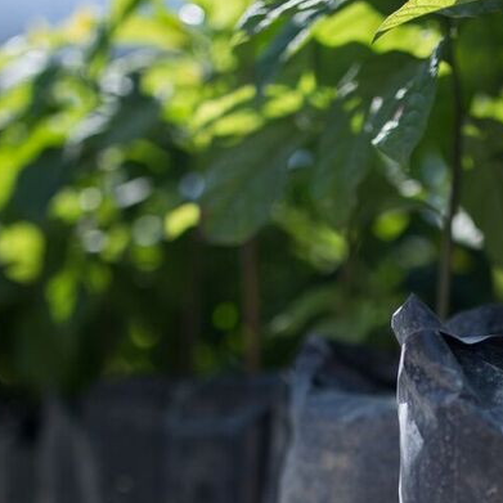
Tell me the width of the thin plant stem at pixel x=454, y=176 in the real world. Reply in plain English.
Looks like 0.01m.
